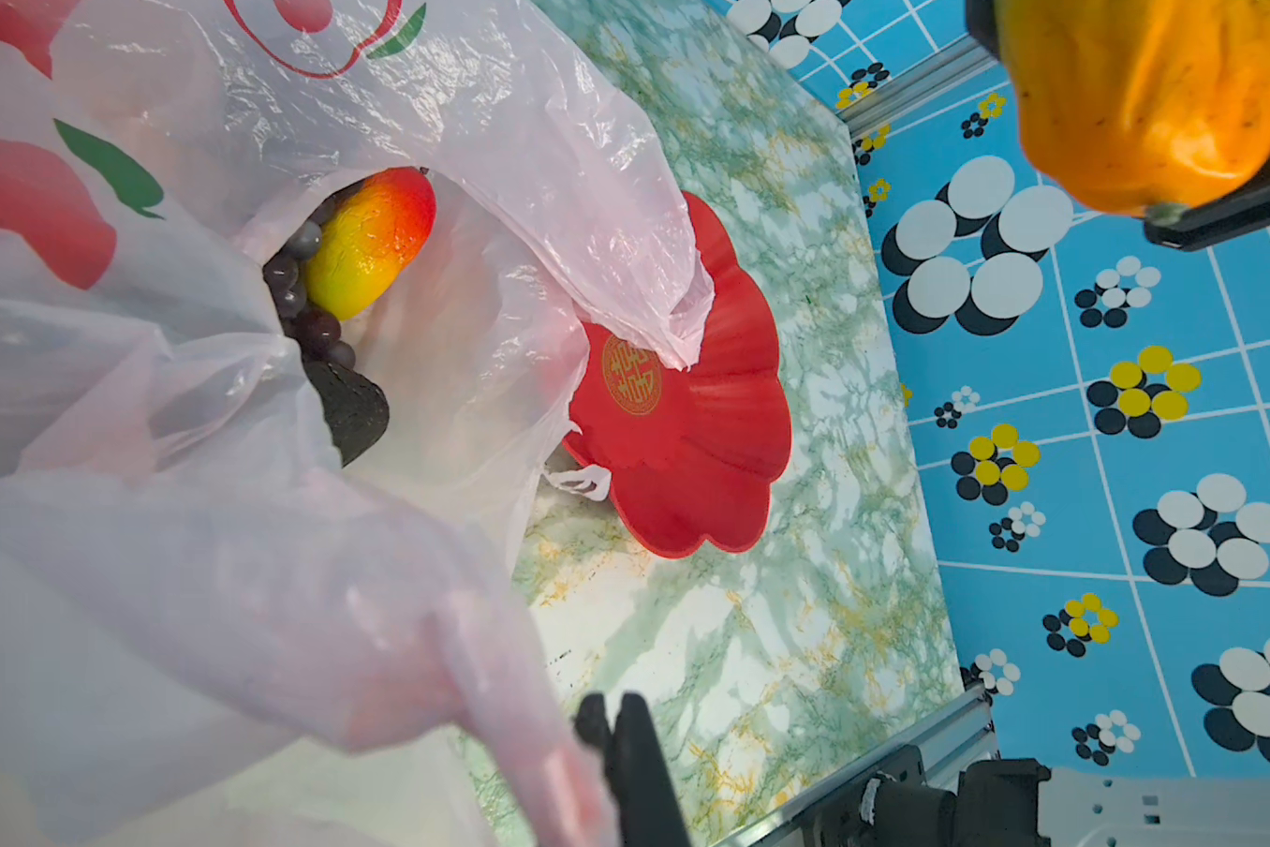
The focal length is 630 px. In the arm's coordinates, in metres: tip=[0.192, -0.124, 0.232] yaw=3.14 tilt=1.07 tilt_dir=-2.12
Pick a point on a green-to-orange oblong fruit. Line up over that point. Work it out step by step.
Green-to-orange oblong fruit: pixel (1141, 28)
Spot straight below the gripper: (201, 678)
Gap right in the image ≈ 0.058 m
Gap up in the image ≈ 0.109 m
Image right, in the arm's axes = (cos(yaw), sin(yaw)) = (cos(3.14), sin(3.14)) = (-1.000, 0.002)
Image up, in the arm's axes = (-sin(yaw), cos(yaw)) = (-0.002, -1.000)
Move = gap right × image right + gap up × image up = 0.058 × (-1.000, 0.002) + 0.109 × (-0.002, -1.000) = (-0.058, -0.109) m
New position = tip + move = (0.192, -0.124) + (-0.058, -0.109) = (0.134, -0.233) m
Distance to move = √((-0.058)² + (-0.109)²) = 0.123 m
Lined up before the move (within 0.02 m)? 0.123 ≥ 0.02, so no
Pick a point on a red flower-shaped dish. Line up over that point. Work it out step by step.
Red flower-shaped dish: pixel (691, 435)
Spot straight below the gripper: (201, 678)
Gap right in the image ≈ 0.298 m
Gap up in the image ≈ 0.146 m
Image right, in the arm's axes = (cos(yaw), sin(yaw)) = (cos(3.14), sin(3.14)) = (-1.000, 0.002)
Image up, in the arm's axes = (-sin(yaw), cos(yaw)) = (-0.002, -1.000)
Move = gap right × image right + gap up × image up = 0.298 × (-1.000, 0.002) + 0.146 × (-0.002, -1.000) = (-0.298, -0.145) m
New position = tip + move = (0.192, -0.124) + (-0.298, -0.145) = (-0.106, -0.269) m
Distance to move = √((-0.298)² + (-0.145)²) = 0.331 m
Lined up before the move (within 0.02 m)? 0.331 ≥ 0.02, so no
